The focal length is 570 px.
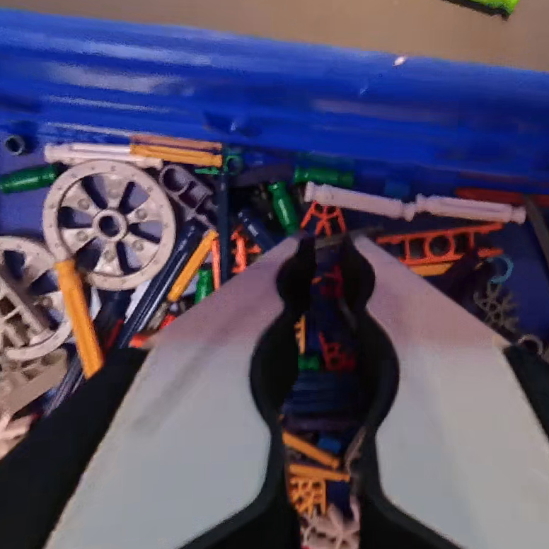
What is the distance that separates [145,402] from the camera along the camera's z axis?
0.284ft

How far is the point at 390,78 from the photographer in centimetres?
7.0

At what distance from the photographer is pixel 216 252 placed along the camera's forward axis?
172mm

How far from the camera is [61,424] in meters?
0.08

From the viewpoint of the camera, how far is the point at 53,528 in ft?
0.23

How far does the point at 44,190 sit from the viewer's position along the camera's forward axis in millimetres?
180
